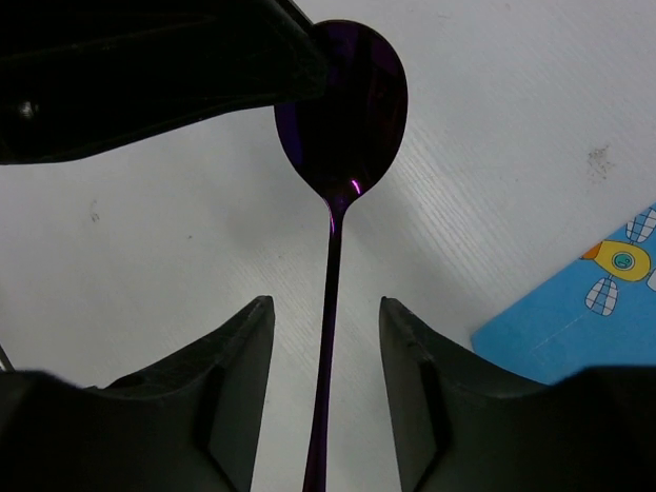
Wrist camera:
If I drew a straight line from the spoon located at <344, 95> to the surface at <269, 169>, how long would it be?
7.0 inches.
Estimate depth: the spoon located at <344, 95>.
4.6 inches.
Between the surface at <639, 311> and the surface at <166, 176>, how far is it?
12.7 inches.
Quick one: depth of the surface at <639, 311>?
9.4 inches.
